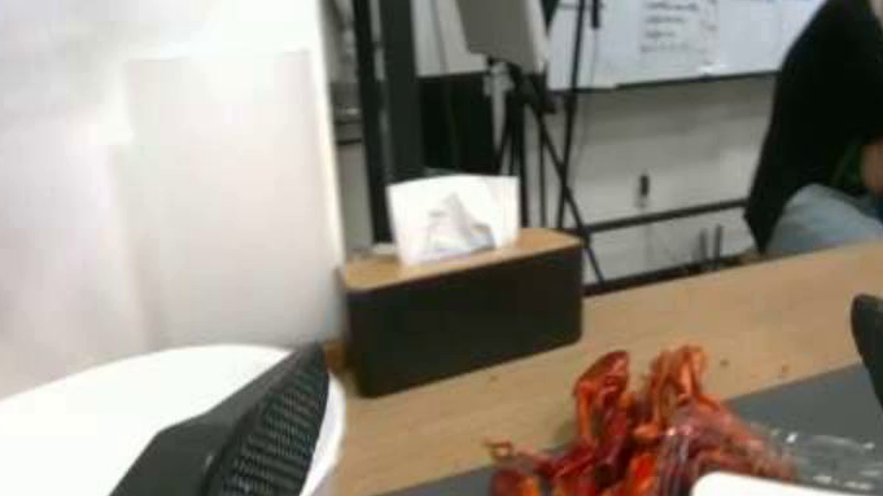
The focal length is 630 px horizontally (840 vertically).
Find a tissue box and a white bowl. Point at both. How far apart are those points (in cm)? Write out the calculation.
Tissue box: pixel (460, 307), depth: about 56.3 cm
White bowl: pixel (29, 490), depth: about 34.7 cm
Difference in the image plane: about 22.9 cm
Depth difference = 56.3 - 34.7 = 21.6 cm
Total distance = sqrt(difference in the image plane^2 + depth difference^2) = sqrt(22.9^2 + 21.6^2) = 31.5 cm
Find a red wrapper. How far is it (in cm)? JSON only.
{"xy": [616, 464], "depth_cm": 41.0}
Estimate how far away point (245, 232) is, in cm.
56.0
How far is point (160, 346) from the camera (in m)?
0.59
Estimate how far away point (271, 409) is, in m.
0.10
